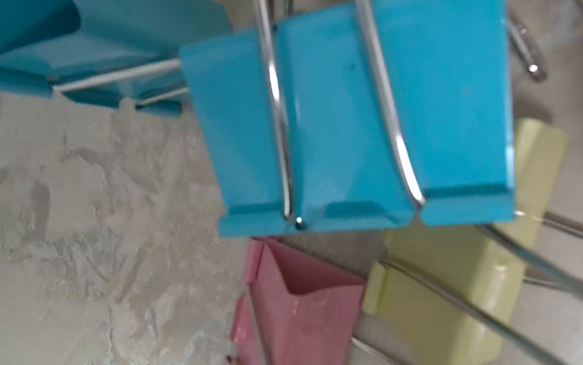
Between the spot at pixel (78, 348) and the spot at pixel (578, 264), the one lying at greater depth is the spot at pixel (78, 348).
Of the spot at pixel (41, 293) and the spot at pixel (133, 155), the more distant from the viewpoint is the spot at pixel (41, 293).
Comparing how far the spot at pixel (3, 364) and the spot at pixel (86, 233) are from the camera, the nearer is the spot at pixel (86, 233).
